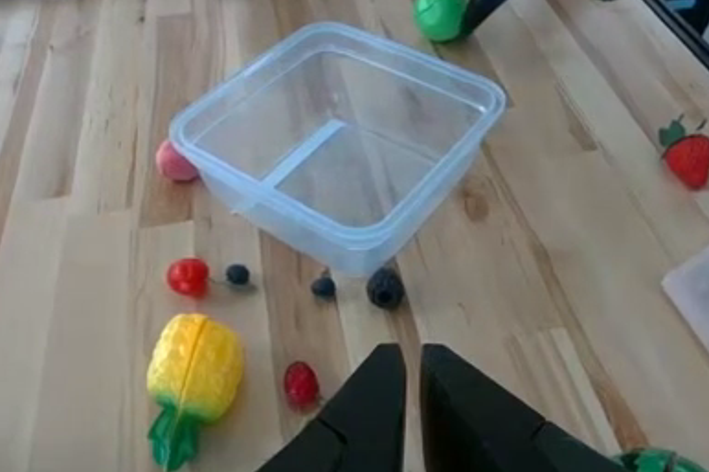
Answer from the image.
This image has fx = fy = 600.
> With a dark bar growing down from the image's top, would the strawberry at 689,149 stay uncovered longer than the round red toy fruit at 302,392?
No
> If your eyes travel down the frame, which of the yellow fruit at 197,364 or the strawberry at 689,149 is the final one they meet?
The yellow fruit
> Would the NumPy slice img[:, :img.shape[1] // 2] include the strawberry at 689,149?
No
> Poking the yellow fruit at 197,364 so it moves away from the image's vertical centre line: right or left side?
Right
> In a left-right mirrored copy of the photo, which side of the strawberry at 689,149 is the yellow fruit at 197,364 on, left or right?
Right
